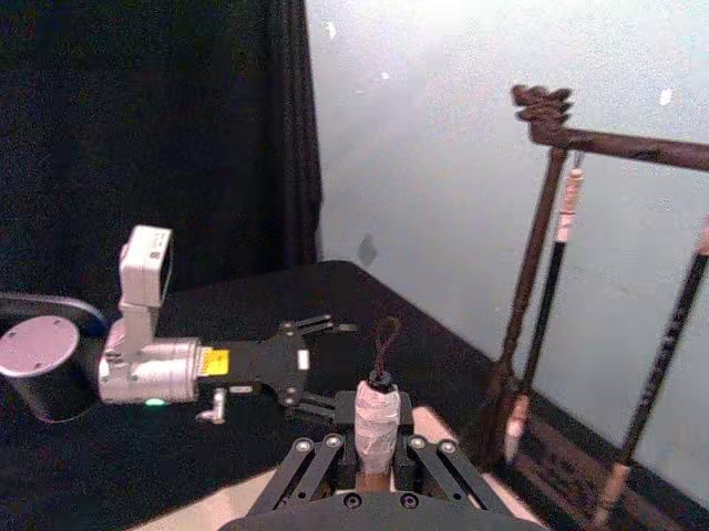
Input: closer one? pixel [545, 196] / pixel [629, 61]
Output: Pixel [545, 196]
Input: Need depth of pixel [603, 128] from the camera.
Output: 423 millimetres
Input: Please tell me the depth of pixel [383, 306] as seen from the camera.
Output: 756 millimetres
